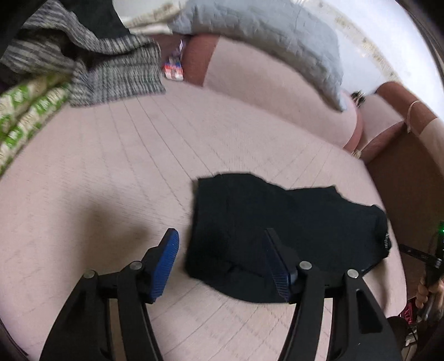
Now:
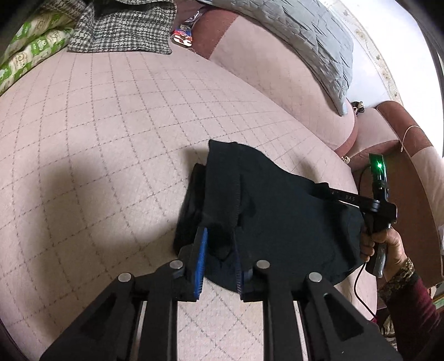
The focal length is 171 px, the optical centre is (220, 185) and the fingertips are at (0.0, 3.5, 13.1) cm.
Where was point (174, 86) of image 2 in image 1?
[173, 127]
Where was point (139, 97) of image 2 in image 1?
[143, 145]
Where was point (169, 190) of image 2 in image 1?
[178, 223]
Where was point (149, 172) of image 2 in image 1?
[160, 211]
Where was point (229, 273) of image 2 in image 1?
[232, 284]
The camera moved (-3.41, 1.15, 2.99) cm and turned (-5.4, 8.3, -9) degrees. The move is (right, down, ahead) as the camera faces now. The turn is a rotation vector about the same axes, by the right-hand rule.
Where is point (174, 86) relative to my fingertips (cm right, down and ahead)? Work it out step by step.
Match in image 1: (173, 127)
Lens distortion: too large to triangulate
Depth by eye ≈ 23.5 cm
Right of the camera ≈ -7.4 cm
Down from the camera ≈ -16.1 cm
From the fingertips = (right, down, depth) − fingertips = (-7.4, -16.1, 23.5) − (0.0, 3.5, 13.1) = (-7.4, -19.6, 10.4) cm
Between the fingers? no
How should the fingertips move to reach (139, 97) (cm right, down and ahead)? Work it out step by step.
Match in image 1: (143, 145)
Lens distortion: too large to triangulate
Depth by eye ≈ 18.5 cm
Right of the camera ≈ -10.7 cm
Down from the camera ≈ -11.6 cm
From the fingertips = (right, down, depth) − fingertips = (-10.7, -11.6, 18.5) − (0.0, 3.5, 13.1) = (-10.7, -15.1, 5.4) cm
Between the fingers? no
